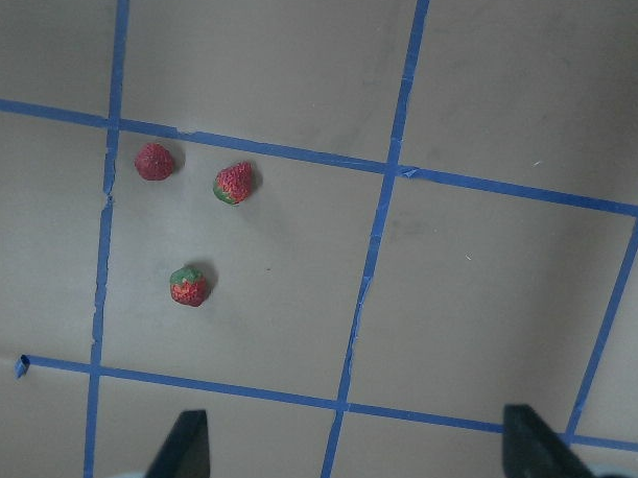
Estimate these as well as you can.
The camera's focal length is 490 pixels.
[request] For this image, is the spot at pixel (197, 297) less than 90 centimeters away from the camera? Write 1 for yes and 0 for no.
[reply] 1
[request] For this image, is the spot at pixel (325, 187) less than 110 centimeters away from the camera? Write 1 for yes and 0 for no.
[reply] 1
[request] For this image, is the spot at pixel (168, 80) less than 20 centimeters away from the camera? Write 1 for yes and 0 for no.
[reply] 0
